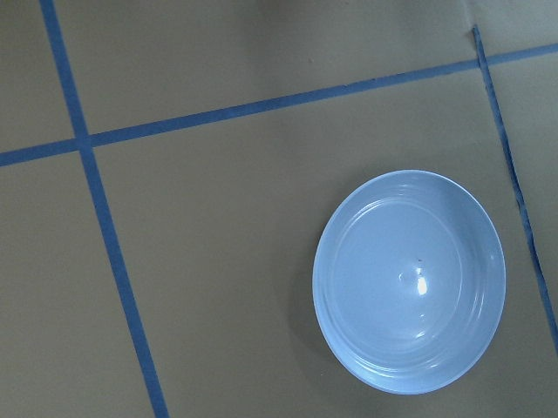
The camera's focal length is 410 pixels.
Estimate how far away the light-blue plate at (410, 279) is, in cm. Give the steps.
Physical span: about 16.7 cm
Edge pixels: (409, 171), (409, 394)
Apparent span = 394 - 171 = 223 px
Distance = focal length * physical span / apparent span = 410 * 16.7 / 223 = 30.7 cm
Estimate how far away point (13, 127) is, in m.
0.239
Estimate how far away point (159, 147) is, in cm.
26.2
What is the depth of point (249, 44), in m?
0.281
